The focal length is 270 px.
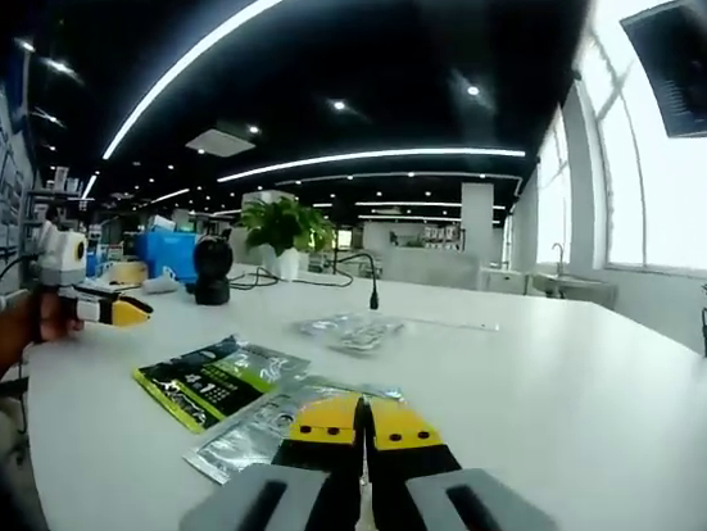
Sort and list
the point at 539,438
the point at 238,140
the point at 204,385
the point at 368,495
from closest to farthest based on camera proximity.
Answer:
the point at 368,495 → the point at 539,438 → the point at 204,385 → the point at 238,140

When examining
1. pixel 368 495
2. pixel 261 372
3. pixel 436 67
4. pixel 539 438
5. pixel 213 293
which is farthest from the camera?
pixel 436 67

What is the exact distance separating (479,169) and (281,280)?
15.635 feet

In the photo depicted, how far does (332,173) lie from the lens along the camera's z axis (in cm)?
527.3

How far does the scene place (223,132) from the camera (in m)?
3.35

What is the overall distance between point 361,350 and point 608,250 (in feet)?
6.96

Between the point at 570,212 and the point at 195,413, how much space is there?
3.18 m

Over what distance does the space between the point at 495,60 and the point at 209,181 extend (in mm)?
5837

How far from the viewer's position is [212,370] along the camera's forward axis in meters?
0.22

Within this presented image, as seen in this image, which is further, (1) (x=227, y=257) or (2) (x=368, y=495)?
(1) (x=227, y=257)

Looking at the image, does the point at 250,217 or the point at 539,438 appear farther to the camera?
the point at 250,217

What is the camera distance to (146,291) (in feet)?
1.67

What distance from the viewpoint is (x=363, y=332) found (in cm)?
36.9

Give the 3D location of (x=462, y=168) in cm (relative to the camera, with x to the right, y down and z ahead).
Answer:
(199.9, -182.5, 454.5)

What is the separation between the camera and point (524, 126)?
9.165 feet

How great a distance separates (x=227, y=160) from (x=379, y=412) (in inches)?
231.23

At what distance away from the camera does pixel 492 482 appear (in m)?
0.04

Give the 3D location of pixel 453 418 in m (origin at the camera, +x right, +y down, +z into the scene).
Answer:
(0.078, 0.123, 0.182)

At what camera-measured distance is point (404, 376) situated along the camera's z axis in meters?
0.26

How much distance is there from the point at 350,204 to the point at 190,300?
5187 mm

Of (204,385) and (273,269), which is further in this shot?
(273,269)

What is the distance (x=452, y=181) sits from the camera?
5.09 m

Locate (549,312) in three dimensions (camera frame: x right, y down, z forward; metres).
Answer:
(0.516, 0.123, 0.575)
